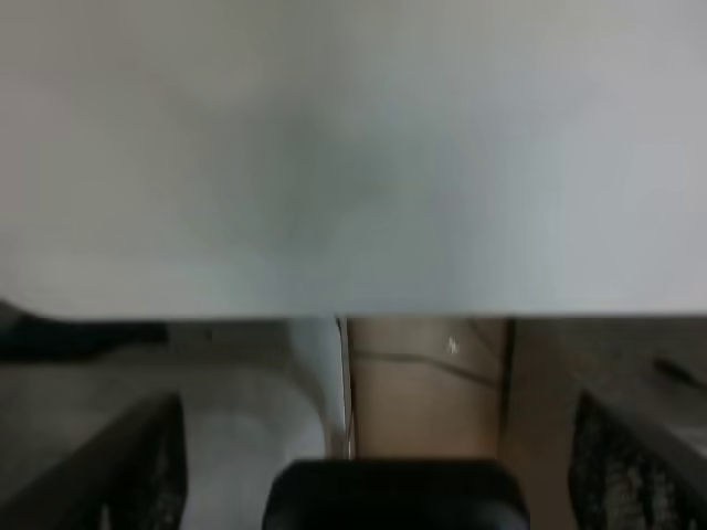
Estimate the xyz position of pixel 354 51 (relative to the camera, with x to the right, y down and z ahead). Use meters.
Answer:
(-0.001, -0.078, 0.245)

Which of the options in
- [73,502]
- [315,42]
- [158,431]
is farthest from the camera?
[315,42]

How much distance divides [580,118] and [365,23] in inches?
3.39

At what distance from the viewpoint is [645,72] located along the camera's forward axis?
0.804 ft

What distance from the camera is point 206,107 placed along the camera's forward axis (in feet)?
0.823

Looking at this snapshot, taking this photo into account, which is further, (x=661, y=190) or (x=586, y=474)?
(x=661, y=190)

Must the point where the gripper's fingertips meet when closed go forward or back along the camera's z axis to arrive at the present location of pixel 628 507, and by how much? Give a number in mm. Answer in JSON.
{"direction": "back", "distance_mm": 22}

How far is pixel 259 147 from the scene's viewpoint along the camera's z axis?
254mm

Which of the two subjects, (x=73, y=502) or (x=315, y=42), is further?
(x=315, y=42)

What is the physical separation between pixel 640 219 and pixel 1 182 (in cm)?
24.4

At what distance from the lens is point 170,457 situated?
0.366 feet

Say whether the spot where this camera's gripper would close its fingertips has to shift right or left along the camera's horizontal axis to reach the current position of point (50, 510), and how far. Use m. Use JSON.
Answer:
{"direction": "left", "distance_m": 0.039}

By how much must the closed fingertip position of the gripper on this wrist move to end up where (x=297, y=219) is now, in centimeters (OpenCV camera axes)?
(-2.5, -4.8, 14.1)

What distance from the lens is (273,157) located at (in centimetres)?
25.5

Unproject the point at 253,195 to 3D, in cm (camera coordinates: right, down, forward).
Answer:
(-4.0, -2.7, 25.9)

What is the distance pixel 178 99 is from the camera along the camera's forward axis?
250 mm

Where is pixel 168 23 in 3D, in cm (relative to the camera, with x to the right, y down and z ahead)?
(-6.7, -8.7, 24.4)

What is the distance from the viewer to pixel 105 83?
24.9 centimetres

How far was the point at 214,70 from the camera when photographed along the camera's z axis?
24.7 cm

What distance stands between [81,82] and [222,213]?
69 millimetres

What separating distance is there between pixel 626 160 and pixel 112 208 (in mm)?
196

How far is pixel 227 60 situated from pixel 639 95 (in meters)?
0.150

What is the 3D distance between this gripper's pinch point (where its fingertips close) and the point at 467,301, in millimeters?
156

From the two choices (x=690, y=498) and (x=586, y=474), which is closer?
(x=690, y=498)

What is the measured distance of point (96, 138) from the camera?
25.4 cm

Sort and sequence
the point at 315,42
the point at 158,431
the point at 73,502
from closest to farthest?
1. the point at 73,502
2. the point at 158,431
3. the point at 315,42

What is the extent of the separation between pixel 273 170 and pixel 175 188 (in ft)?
0.126
